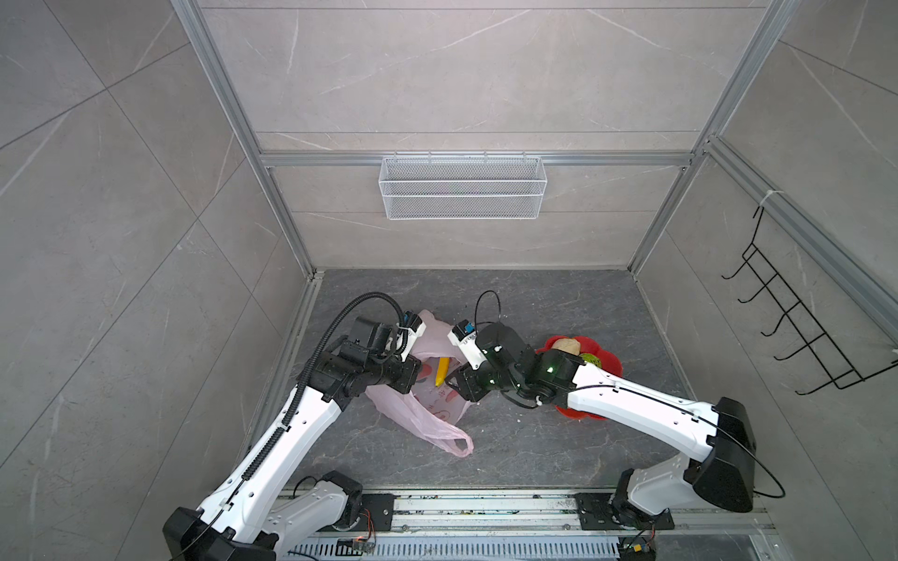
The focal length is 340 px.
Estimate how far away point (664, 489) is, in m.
0.547
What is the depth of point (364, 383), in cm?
53.3
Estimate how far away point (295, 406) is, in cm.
46.3
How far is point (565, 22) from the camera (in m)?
0.711
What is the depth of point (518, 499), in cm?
77.8
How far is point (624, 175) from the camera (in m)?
0.987
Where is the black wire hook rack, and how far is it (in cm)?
(843, 374), 59.4 cm
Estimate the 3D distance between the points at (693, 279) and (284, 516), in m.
1.114
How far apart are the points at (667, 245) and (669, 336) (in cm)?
29.5
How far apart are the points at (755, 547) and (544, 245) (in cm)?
90.9
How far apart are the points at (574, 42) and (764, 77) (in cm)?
44.3
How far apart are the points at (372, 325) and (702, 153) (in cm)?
97.1
